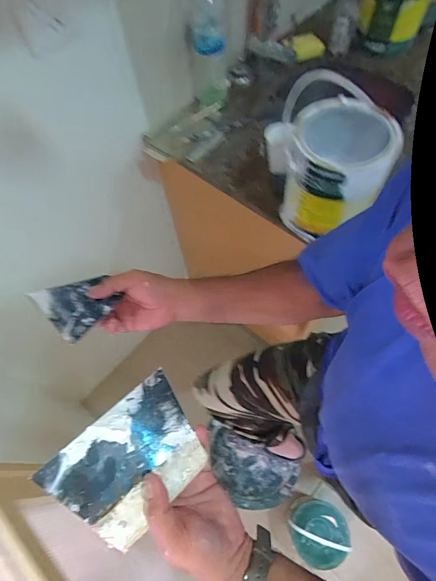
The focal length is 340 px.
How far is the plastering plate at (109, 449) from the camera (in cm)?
31.8
